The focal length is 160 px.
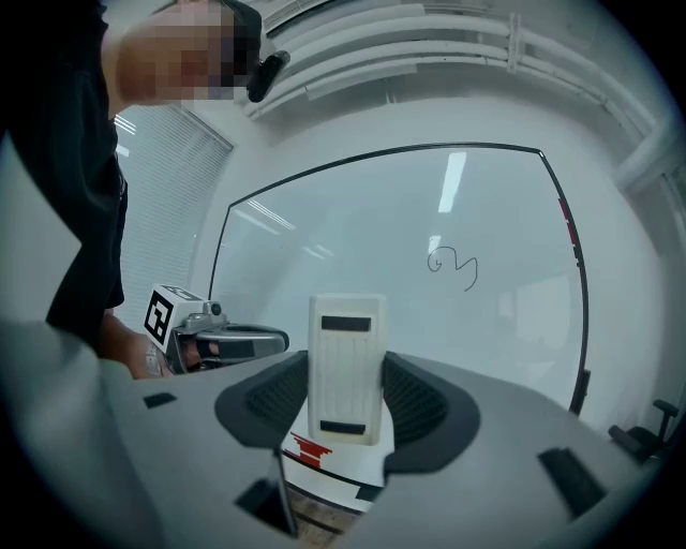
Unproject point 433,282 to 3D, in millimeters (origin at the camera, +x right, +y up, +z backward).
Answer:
(177, -18, -295)

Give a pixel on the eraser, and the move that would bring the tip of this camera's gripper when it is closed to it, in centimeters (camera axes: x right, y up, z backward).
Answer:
(346,344), offset (0.9, 0.8, 1.0)

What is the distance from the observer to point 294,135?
3.804 ft

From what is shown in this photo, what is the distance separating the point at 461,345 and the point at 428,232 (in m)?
0.237

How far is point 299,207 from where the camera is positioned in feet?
1.559

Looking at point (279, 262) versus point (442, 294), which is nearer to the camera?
point (442, 294)

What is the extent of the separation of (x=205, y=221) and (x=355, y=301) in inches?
49.77

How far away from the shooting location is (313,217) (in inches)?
17.50

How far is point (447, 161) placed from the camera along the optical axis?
0.322m

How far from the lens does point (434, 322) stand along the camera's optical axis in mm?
281

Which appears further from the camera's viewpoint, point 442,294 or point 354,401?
point 442,294

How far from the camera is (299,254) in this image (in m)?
0.437

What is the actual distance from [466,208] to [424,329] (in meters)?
0.274

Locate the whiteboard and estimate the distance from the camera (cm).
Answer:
(430, 204), 32.4 cm

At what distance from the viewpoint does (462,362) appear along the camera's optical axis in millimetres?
244

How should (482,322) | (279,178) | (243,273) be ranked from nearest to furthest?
(482,322) → (243,273) → (279,178)

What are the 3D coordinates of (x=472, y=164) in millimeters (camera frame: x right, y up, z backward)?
(320, 272, -295)

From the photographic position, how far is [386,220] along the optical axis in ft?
1.174

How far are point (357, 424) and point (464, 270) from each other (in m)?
0.315
